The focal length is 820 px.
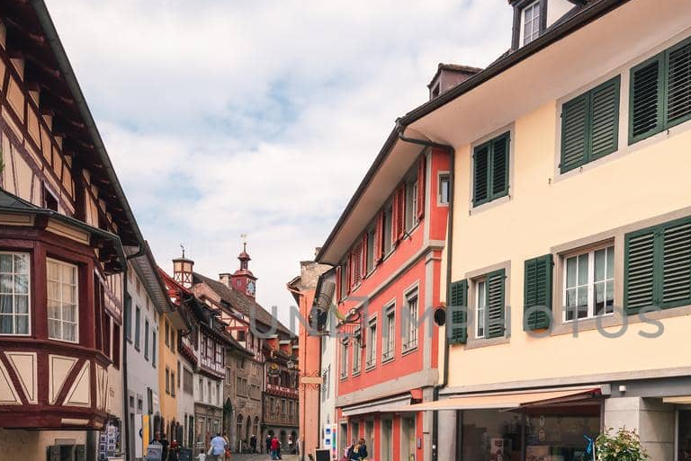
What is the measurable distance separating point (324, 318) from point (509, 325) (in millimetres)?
27248

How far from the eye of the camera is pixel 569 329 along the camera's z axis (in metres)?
15.4

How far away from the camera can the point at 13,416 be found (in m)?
11.8

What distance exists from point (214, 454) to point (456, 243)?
20.3 meters

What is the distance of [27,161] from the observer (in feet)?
51.2

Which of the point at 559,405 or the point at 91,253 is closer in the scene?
the point at 91,253

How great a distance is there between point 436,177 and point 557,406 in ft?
23.1

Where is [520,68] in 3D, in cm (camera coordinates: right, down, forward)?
(353, -322, 1641)

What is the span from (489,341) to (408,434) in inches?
226

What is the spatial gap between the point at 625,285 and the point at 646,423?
2.47m

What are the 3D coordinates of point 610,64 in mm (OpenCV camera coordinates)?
(4980, -3109, 15156)

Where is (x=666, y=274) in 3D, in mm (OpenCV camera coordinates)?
(5380, 721, 13118)

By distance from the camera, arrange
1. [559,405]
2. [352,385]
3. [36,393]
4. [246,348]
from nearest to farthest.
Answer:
[36,393] → [559,405] → [352,385] → [246,348]

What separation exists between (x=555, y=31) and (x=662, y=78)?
2.22 m

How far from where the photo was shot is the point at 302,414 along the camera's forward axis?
5485 centimetres

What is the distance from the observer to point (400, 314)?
2349cm

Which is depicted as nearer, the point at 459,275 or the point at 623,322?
the point at 623,322

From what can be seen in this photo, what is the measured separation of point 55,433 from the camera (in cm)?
1581

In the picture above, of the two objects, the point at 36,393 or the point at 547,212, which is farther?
the point at 547,212

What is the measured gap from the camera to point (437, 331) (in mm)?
20153

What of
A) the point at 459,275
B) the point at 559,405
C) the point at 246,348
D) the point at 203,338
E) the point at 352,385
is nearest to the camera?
the point at 559,405

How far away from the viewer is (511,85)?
17089 millimetres

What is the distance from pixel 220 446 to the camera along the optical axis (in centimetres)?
3501
